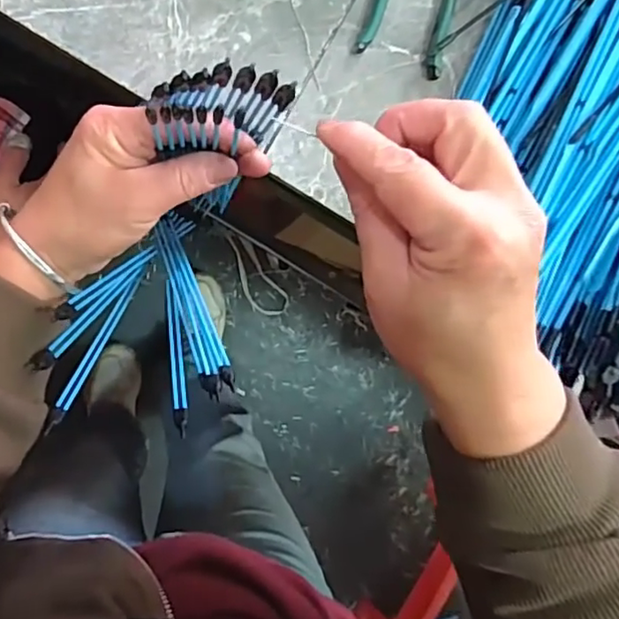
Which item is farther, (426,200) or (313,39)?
(313,39)

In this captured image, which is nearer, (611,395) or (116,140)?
(116,140)

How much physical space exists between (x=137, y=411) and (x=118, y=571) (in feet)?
2.706

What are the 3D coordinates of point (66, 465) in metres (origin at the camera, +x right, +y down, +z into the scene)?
(-0.293, 0.185, 0.694)

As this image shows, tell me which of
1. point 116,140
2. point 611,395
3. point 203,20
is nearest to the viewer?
point 116,140

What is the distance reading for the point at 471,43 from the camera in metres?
0.413

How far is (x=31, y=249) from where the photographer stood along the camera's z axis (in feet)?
0.867

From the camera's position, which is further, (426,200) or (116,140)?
(116,140)

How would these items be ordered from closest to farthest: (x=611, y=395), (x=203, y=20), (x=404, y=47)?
(x=203, y=20), (x=404, y=47), (x=611, y=395)

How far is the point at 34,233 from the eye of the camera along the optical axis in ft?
0.858

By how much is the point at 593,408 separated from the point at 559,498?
0.225 meters

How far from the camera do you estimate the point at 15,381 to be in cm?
27.3

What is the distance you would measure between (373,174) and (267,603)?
263mm

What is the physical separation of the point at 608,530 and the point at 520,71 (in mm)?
277

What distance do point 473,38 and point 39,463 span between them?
2.064ft

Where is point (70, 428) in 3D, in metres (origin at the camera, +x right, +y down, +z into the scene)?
(-0.326, 0.160, 0.779)

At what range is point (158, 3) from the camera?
34.7cm

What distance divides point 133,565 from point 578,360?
30.0 centimetres

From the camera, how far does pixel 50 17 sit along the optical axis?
1.076 feet

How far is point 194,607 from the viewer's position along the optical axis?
33.9cm

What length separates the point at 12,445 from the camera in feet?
0.895

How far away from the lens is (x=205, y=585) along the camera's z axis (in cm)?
35.0

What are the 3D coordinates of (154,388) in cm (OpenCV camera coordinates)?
(-31.2, 15.4, 116.4)
